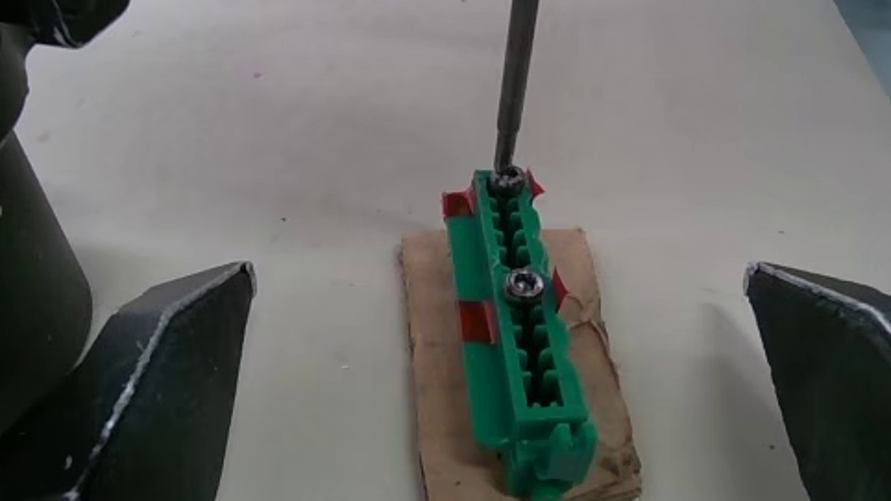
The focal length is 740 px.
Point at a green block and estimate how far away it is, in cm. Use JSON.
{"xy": [529, 415], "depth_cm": 8.4}
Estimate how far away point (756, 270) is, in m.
0.105
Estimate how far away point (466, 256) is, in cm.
10.5
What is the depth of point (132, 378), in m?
0.065
